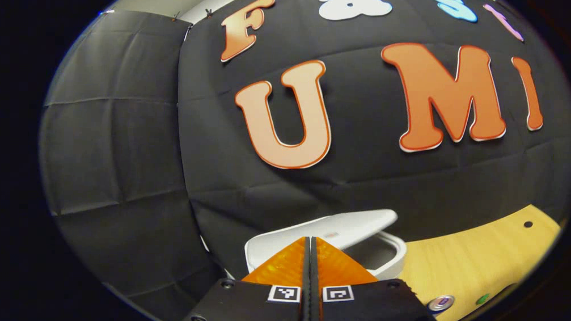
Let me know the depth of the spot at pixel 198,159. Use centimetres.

65 cm

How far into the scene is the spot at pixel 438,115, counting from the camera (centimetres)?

32 cm

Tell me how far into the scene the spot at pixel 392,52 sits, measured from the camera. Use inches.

13 in

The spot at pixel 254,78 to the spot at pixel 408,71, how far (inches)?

19 in

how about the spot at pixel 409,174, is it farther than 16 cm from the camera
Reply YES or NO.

YES

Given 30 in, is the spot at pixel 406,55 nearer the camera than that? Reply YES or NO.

YES

